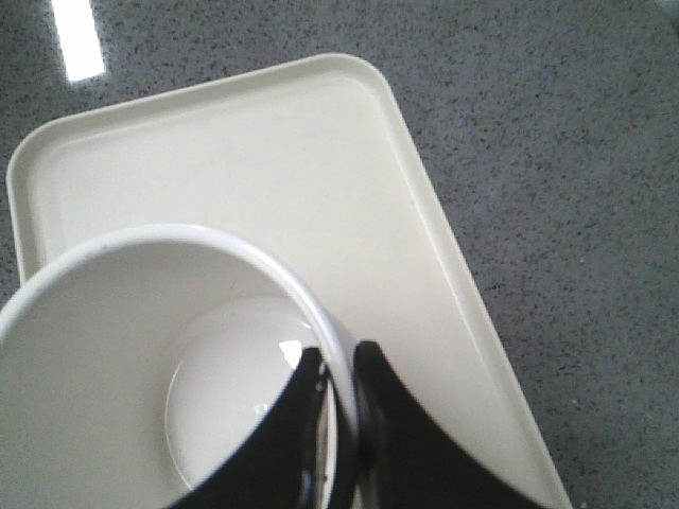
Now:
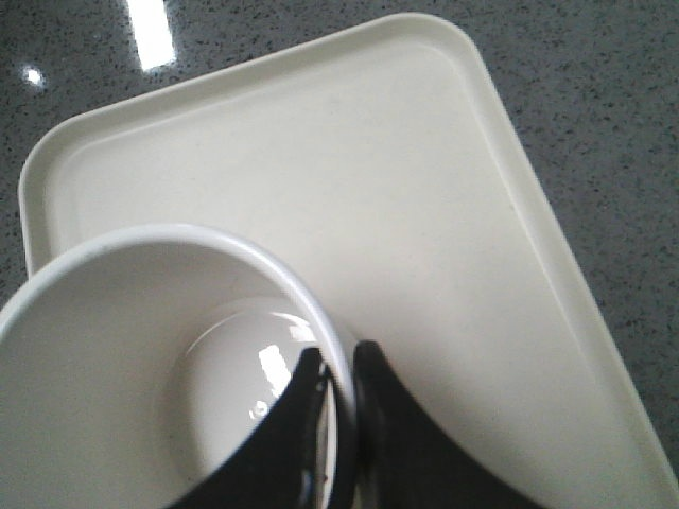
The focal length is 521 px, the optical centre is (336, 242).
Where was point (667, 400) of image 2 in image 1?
[520, 342]
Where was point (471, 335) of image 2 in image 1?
[382, 297]
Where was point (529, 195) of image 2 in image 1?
[425, 194]
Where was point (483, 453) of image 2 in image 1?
hidden
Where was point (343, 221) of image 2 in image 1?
[284, 211]
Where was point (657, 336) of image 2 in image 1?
[514, 297]
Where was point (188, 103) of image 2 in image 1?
[156, 113]
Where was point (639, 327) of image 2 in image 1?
[501, 290]
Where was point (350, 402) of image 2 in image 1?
moved
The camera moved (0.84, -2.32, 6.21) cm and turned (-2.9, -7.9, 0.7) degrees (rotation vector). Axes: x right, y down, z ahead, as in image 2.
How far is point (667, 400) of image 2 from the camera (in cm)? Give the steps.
In image 1: (520, 342)
Lens distortion: small
Without the rotation = (520, 342) rotated by (2.9, 7.9, -0.7) degrees = (605, 317)
Parallax in y = 317 − 400 = -83 px
Pixels from centre = 317 − 242 = 75 px
Depth = (focal length × move down − pixels from centre × move ahead) / parallax = (521 × (-2.32) − 75 × 6.21) / (-83) = (-1208.72 − 465.75) / (-83) = -1674.47 / (-83) = 20.2 cm
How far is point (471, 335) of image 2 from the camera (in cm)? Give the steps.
In image 1: (382, 297)
Lens distortion: small
Without the rotation = (382, 297) rotated by (2.9, 7.9, -0.7) degrees = (456, 270)
Parallax in y = 270 − 335 = -65 px
Pixels from centre = 270 − 242 = 28 px
Depth = (focal length × move down − pixels from centre × move ahead) / parallax = (521 × (-2.32) − 28 × 6.21) / (-65) = (-1208.72 − 173.88) / (-65) = -1382.6 / (-65) = 21.3 cm
